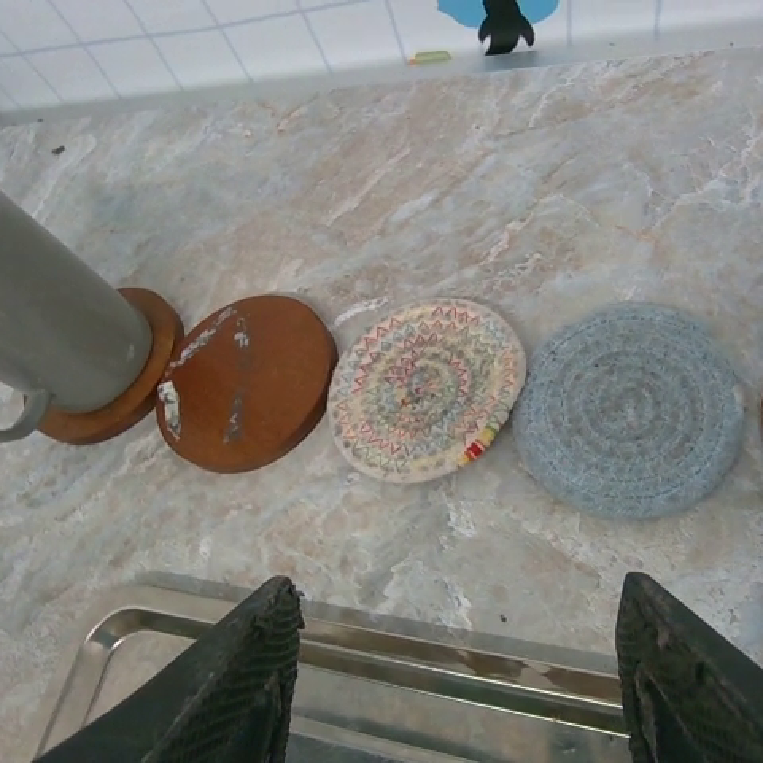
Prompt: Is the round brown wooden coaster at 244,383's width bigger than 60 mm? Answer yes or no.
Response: yes

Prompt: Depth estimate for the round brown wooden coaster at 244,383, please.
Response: Somewhere near 34.7 cm.

